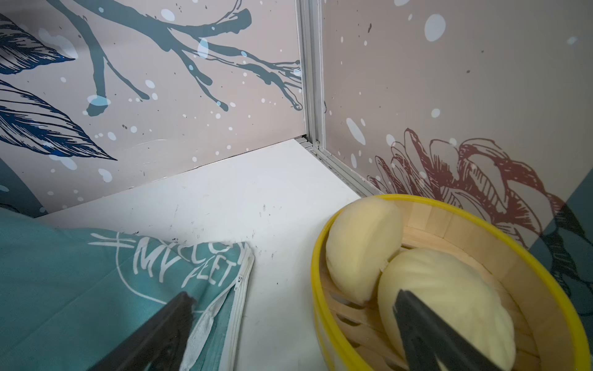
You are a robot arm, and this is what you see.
Measured from the fingertips, the yellow-rimmed bamboo steamer basket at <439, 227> is 18.4 centimeters away.
The side-to-side move that centers the gripper on the blue fabric at <85, 282> is 15.7 centimeters to the left.
